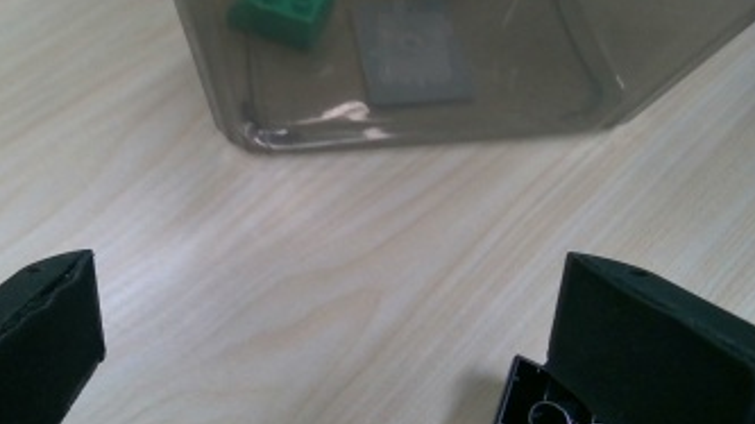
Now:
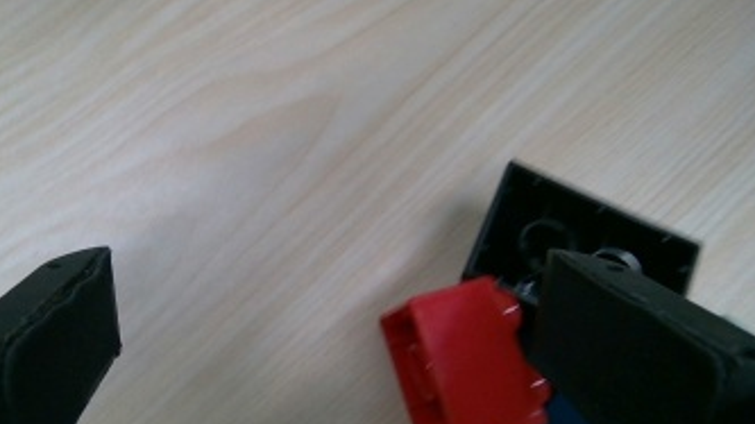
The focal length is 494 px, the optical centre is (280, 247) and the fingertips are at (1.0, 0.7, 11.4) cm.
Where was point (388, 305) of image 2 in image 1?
out of view
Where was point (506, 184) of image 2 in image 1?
[515, 374]
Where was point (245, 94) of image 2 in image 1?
[311, 287]
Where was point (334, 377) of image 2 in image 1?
out of view
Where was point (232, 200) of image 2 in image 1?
[304, 375]
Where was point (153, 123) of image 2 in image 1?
[241, 312]
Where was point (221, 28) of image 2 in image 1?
[289, 234]
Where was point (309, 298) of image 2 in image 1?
out of view
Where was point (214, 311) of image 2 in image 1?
out of view
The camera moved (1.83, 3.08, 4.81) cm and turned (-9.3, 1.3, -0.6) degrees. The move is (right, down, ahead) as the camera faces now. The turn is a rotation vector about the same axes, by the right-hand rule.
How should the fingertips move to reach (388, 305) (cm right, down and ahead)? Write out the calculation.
Match in image 1: out of view, so can't triangulate
Depth by eye ≈ 13.4 cm
Right of the camera = (x − centre x) × depth ÷ focal length = (388 − 280) × 13.4 ÷ 494 = 2.9 cm
Down from the camera = (y − centre y) × depth ÷ focal length = (305 − 247) × 13.4 ÷ 494 = 1.6 cm
From the fingertips = (right, down, depth) − fingertips = (2.9, 1.6, 13.4) − (1.0, 0.7, 11.4) = (1.9, 0.9, 2.0) cm
Between the fingers? no
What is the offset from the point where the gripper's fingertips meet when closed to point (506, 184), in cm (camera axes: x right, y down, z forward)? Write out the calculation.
Match in image 1: (515, 374)
Lens distortion: small
With the camera's turn undone = (515, 374) rotated by (9.3, -1.3, 0.6) degrees = (494, 293)
Disparity in y = 293 − 184 = 109 px
Pixels from centre = 293 − 247 = 46 px
Depth = (focal length × move down − pixels from centre × move ahead) ÷ disparity = (494 × 3.08 − 46 × 4.81) ÷ 109 = (1521.52 − 221.26) ÷ 109 = 1300.26 ÷ 109 = 11.9 cm
Right of the camera = (x − centre x) × depth ÷ focal length = (506 − 280) × 11.9 ÷ 494 = 5.4 cm
Down from the camera = (y − centre y) × depth ÷ focal length = (184 − 247) × 11.9 ÷ 494 = -1.5 cm
From the fingertips = (right, down, depth) − fingertips = (5.4, -1.5, 11.9) − (1.0, 0.7, 11.4) = (4.4, -2.2, 0.5) cm
Between the fingers? no
